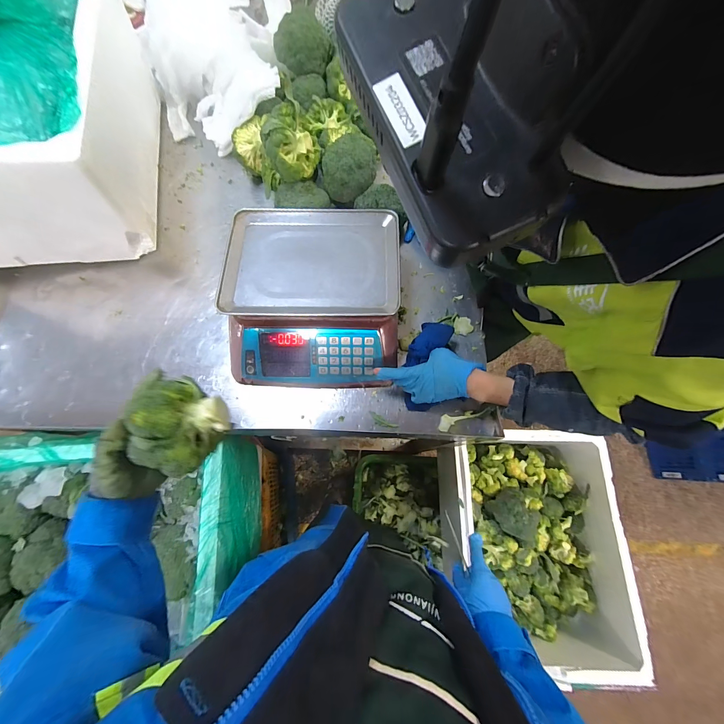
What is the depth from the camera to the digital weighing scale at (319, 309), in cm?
60.9
